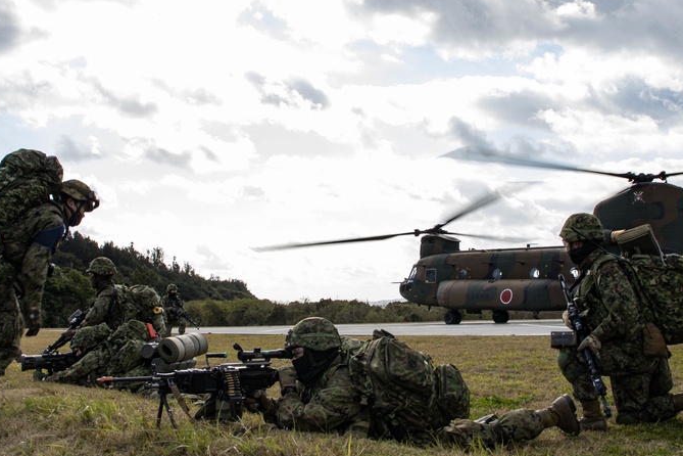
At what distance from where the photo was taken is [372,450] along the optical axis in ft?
16.7

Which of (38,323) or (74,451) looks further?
(38,323)

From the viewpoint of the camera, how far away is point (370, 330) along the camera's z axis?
90.9 ft

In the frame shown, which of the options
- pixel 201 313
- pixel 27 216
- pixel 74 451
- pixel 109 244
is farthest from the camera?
pixel 109 244

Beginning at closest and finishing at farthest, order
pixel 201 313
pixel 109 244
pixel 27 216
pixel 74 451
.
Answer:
1. pixel 74 451
2. pixel 27 216
3. pixel 201 313
4. pixel 109 244

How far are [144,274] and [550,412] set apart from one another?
45.7m

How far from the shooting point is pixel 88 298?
53.2 metres

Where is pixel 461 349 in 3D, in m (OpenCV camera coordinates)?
(2.67, 2.68, 16.10)

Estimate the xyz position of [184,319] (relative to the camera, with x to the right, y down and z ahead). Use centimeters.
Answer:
(-416, 242, 1912)

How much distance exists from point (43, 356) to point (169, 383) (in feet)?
17.0

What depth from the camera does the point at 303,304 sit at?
149ft

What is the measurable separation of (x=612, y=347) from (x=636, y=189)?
38.9ft

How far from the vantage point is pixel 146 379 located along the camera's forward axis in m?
6.11

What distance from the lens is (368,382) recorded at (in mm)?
6069

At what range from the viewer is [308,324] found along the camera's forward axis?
641 centimetres

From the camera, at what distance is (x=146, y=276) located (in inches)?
1933

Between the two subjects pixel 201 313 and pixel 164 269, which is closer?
pixel 201 313

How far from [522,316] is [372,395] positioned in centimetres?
3534

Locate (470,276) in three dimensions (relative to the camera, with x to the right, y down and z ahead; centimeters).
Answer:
(508, 192, 2862)

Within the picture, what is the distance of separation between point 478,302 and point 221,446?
2327 centimetres

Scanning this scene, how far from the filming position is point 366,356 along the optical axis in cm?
609

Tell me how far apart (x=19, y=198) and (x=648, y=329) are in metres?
5.89

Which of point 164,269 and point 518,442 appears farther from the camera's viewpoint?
point 164,269
